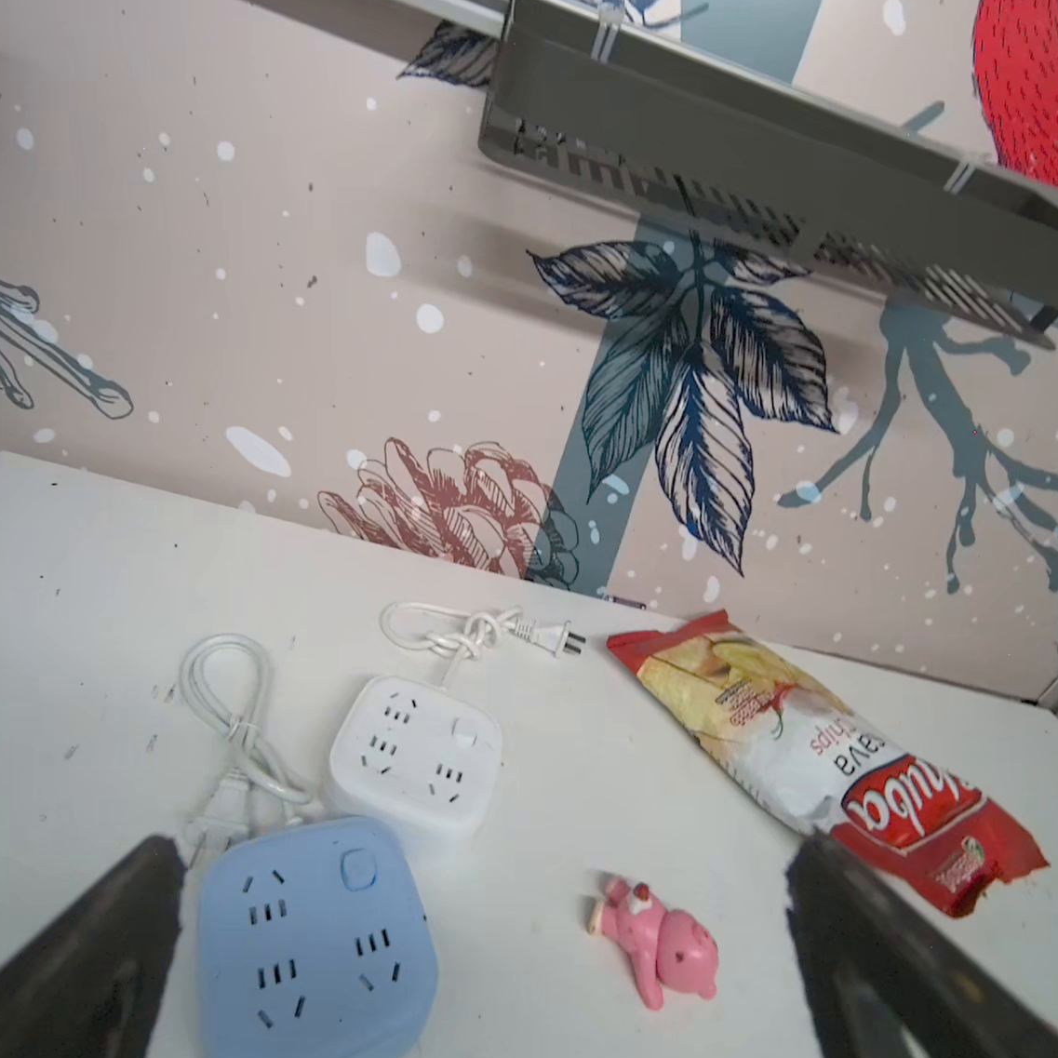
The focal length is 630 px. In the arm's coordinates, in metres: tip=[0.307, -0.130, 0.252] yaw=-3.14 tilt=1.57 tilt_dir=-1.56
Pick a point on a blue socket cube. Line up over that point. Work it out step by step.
Blue socket cube: pixel (314, 949)
Spot straight below the gripper: below the image
Error right in the image ≈ -0.011 m
Error up in the image ≈ 0.104 m
Image right, in the arm's axes = (cos(yaw), sin(yaw)) = (cos(-3.14), sin(-3.14)) = (-1.000, -0.002)
Image up, in the arm's axes = (-sin(yaw), cos(yaw)) = (0.002, -1.000)
Move = error right × image right + error up × image up = -0.011 × (-1.000, -0.002) + 0.104 × (0.002, -1.000) = (0.011, -0.104) m
Target = tip + move = (0.307, -0.130) + (0.011, -0.104) = (0.318, -0.234) m
Distance to move = √(0.011² + (-0.104)²) = 0.105 m
Already lined up (within 0.02 m)? 0.105 ≥ 0.02, so no
